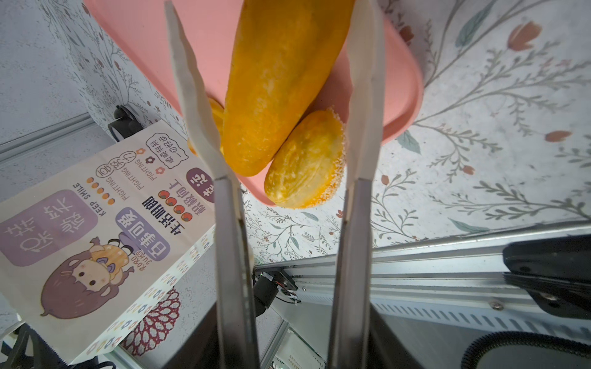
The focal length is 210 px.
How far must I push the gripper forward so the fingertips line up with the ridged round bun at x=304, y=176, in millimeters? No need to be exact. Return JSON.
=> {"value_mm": 84}
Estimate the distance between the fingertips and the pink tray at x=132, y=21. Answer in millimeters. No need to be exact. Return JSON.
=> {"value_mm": 358}
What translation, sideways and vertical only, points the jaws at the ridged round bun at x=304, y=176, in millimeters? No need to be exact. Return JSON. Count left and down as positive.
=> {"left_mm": -11, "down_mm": -17}
